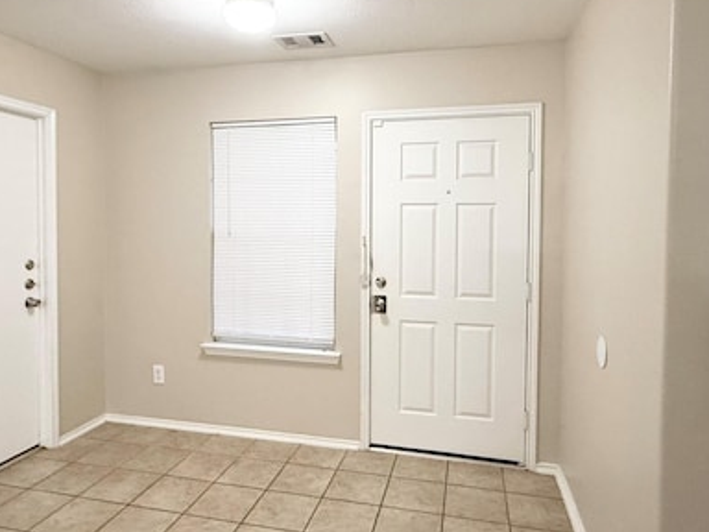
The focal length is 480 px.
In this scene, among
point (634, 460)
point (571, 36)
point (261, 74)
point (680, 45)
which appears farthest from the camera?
point (261, 74)

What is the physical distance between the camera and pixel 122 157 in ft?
10.5

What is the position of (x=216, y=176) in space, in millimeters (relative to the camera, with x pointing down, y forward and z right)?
(-594, 3083, -900)

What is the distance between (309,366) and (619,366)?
5.99 feet

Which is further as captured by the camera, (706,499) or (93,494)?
(93,494)

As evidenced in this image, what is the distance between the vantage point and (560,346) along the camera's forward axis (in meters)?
2.72

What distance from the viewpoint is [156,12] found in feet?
7.23

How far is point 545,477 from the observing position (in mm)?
2739

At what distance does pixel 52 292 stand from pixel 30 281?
13cm

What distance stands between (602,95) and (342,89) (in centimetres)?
148

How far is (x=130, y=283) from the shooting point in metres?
3.28

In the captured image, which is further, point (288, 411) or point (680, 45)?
point (288, 411)

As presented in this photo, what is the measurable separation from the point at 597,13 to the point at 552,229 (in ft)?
3.66

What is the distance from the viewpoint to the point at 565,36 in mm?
2527

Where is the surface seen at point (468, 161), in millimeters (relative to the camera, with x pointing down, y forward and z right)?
(-608, 2740, 646)

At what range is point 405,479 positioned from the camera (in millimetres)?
2690

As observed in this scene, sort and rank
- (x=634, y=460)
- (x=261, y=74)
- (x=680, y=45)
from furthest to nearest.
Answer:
(x=261, y=74) → (x=634, y=460) → (x=680, y=45)

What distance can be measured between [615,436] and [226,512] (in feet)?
5.74

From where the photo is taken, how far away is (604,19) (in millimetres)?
1846

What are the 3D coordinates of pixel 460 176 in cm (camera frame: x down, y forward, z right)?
(-53, 276, 61)

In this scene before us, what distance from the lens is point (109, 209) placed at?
3257 millimetres

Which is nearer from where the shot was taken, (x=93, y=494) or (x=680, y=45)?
(x=680, y=45)

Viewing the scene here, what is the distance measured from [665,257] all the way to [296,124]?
2.21 meters
